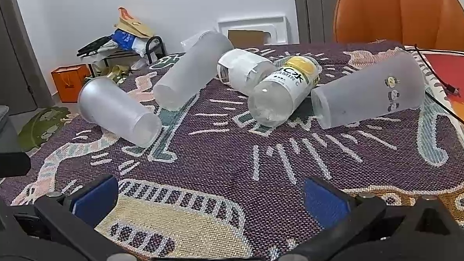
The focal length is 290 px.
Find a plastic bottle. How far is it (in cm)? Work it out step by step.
Position in the image: (279, 95)
Opposite edges: (268, 76), (300, 103)
Size in the image = √((300 − 268)² + (103 − 76)²) = 42 px
Physical size ≈ 5.8 cm
Distance = focal length × physical size ÷ size in the image = 290 × 5.8 ÷ 42 = 40.0 cm
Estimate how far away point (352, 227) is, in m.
0.068
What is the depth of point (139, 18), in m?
2.111
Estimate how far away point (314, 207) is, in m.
0.118
